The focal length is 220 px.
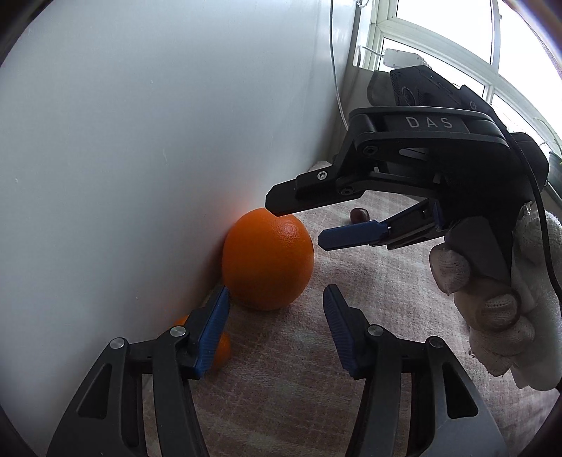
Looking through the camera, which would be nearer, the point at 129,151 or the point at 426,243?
the point at 129,151

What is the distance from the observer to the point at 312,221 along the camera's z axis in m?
0.227

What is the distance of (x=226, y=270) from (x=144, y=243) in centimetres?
6.1

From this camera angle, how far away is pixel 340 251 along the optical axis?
7.85 inches

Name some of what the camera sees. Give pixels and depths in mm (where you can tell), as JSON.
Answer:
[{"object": "window", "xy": [438, 31]}, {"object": "checked cloth", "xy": [372, 309], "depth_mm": 154}, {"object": "dark plum", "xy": [359, 213], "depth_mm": 226}, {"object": "small orange", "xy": [221, 347]}, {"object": "large orange", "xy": [268, 258], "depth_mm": 125}]

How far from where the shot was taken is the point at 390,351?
2.40 inches

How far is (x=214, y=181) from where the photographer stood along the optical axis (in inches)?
4.49

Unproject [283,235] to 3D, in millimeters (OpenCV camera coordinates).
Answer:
(4, 1, 131)

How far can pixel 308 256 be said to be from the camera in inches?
5.41

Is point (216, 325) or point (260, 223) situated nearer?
point (216, 325)

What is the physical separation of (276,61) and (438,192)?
0.129 m

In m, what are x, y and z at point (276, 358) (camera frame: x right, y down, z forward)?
(0.000, 0.079, 0.121)

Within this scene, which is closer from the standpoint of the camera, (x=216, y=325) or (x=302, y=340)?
(x=216, y=325)

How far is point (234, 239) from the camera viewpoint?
134 millimetres

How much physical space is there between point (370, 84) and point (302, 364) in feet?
1.533

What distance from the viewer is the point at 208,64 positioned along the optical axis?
0.068 m

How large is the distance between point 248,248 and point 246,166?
57mm

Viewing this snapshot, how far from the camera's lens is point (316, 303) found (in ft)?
0.511
